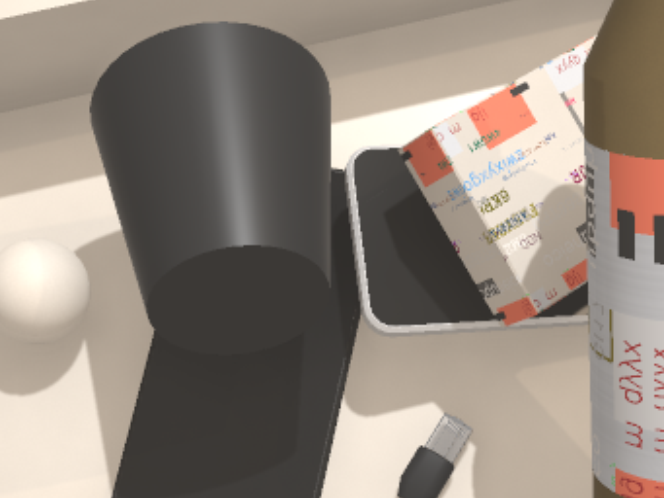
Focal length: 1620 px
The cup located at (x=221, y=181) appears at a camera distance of five hundred nineteen millimetres.
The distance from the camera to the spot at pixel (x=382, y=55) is six hundred forty-one millimetres.
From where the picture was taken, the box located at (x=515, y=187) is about five hundred forty-six millimetres away.
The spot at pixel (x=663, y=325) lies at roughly four hundred seventy-one millimetres from the camera.
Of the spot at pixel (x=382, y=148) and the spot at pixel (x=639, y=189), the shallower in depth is the spot at pixel (x=639, y=189).
